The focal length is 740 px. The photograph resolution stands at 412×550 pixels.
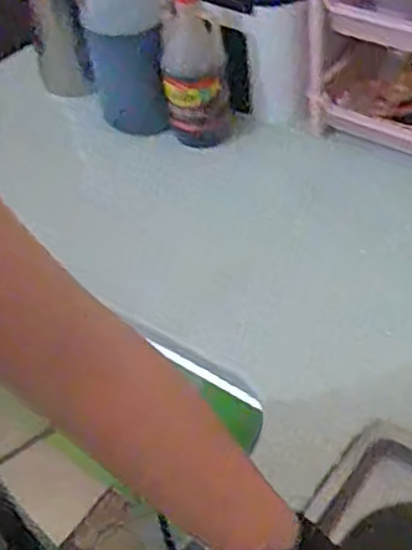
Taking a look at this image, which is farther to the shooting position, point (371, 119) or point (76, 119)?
point (76, 119)

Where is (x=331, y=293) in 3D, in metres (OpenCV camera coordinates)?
(0.188, 0.028, 1.084)

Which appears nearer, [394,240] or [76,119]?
[394,240]

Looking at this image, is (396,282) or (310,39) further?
(396,282)

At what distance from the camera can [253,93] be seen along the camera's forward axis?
1.05 metres

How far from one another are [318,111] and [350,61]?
0.09 metres

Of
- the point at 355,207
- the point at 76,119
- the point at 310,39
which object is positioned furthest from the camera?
the point at 76,119

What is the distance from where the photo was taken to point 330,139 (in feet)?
3.39

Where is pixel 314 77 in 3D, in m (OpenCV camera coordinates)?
(0.146, -0.265, 0.989)

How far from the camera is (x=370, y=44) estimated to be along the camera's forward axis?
0.92 metres

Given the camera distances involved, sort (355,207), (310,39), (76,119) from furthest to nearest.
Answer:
(76,119) → (355,207) → (310,39)

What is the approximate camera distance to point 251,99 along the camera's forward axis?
1.05 m

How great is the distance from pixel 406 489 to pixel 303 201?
1.747 feet

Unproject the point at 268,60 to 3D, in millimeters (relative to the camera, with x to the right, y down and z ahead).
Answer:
(85, -290, 1002)

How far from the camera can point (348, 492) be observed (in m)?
0.67

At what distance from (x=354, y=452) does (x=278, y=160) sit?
1.737ft

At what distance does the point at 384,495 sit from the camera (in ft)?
2.18

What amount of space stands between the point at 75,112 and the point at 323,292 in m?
0.49

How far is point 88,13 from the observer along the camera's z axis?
3.438ft

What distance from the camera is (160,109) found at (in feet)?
3.50

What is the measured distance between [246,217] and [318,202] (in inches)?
4.98

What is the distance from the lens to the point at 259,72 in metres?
1.02

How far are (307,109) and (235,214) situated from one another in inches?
8.50
